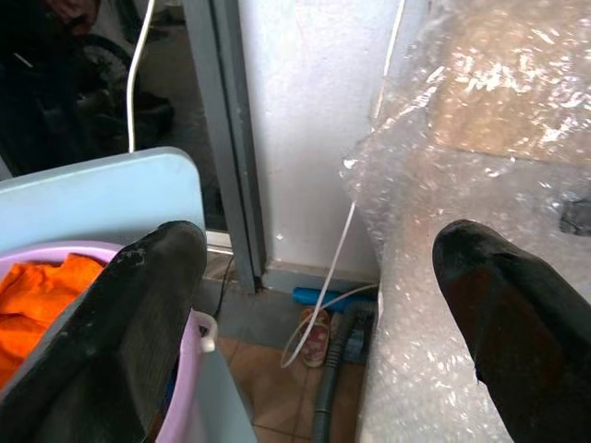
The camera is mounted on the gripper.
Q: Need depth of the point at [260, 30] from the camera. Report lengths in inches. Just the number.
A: 27.8
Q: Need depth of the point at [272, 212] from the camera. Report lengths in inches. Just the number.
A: 38.1
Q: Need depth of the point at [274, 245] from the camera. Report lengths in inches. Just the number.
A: 40.6
